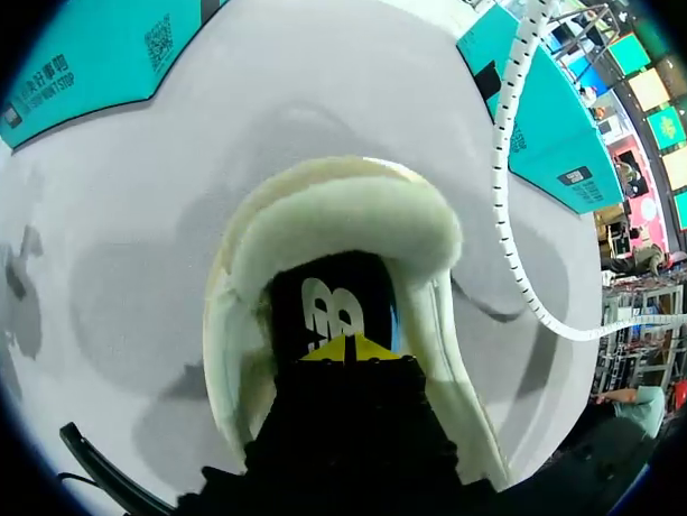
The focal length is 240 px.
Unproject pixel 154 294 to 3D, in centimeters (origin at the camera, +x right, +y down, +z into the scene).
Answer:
(-12.0, 2.4, 11.4)

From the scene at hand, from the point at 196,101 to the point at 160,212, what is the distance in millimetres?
97

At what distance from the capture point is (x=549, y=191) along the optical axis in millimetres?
266

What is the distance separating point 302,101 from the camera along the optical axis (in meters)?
0.161

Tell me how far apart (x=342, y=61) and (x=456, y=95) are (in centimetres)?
15.7

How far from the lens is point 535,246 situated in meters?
0.236

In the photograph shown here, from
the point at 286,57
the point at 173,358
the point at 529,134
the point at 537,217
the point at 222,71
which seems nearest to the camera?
the point at 173,358

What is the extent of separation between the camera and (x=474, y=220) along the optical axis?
20.0cm

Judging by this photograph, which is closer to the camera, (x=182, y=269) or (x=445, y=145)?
(x=182, y=269)

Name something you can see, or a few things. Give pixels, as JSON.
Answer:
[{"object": "black insole", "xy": [330, 304]}]

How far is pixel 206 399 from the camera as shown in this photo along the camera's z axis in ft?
0.378

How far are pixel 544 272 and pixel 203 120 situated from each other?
1.354ft

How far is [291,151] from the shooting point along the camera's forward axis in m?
0.154

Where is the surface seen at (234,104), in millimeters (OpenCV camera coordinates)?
(-86, -118, 144)

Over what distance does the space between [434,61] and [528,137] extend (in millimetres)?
169

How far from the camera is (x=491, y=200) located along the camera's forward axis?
214mm

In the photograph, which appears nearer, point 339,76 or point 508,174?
point 339,76

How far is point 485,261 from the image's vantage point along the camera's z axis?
0.198 metres
